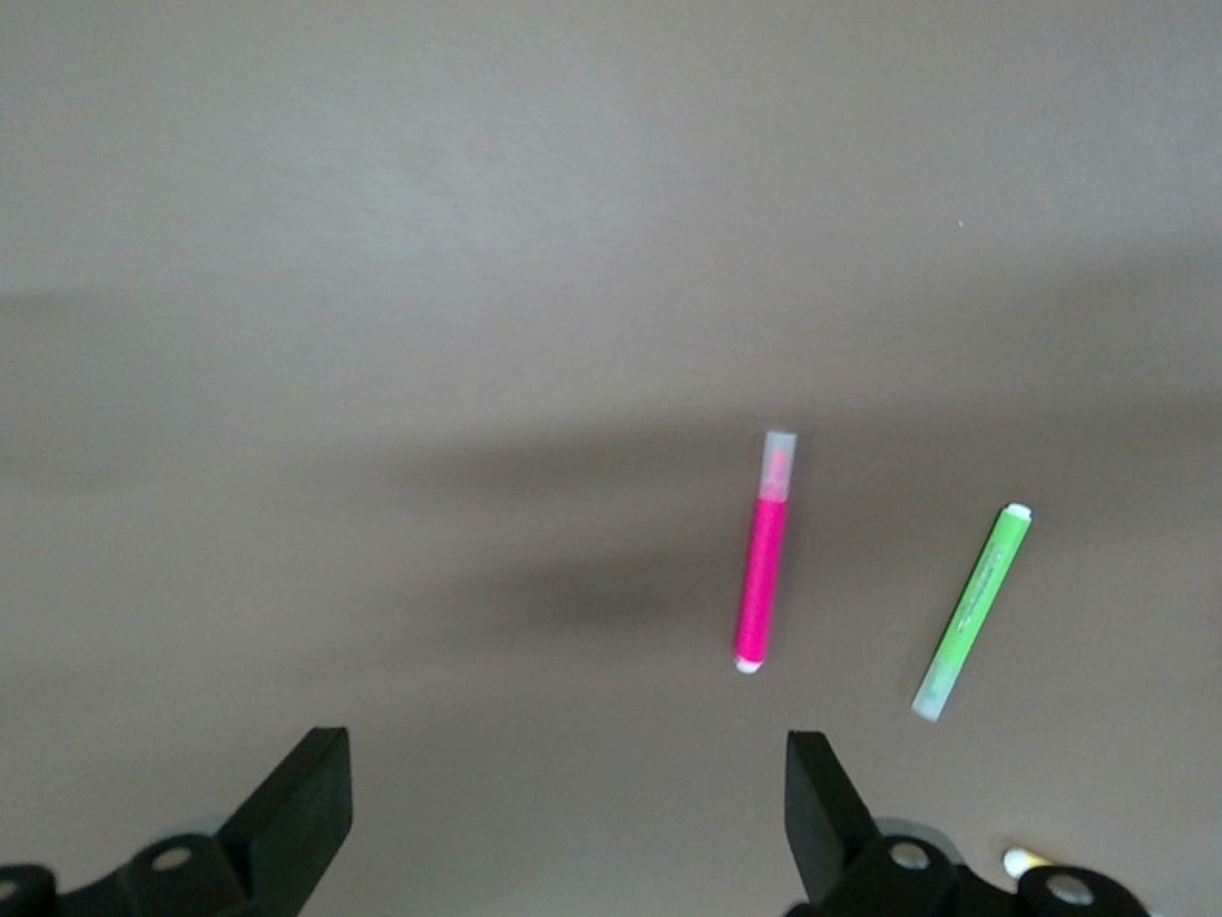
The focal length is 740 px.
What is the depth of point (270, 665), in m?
0.38
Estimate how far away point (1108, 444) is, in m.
0.41
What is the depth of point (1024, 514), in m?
0.40
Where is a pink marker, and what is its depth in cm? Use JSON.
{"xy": [778, 444], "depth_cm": 38.4}
